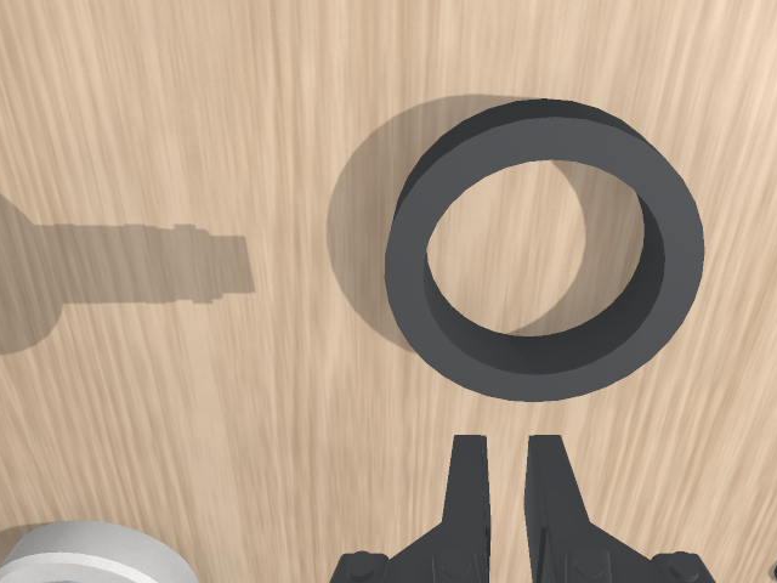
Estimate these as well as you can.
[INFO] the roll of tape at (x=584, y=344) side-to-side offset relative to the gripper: 0.035 m right
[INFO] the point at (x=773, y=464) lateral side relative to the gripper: right
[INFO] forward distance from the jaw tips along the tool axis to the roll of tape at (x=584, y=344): 0.086 m
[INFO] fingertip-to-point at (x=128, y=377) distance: 0.178 m
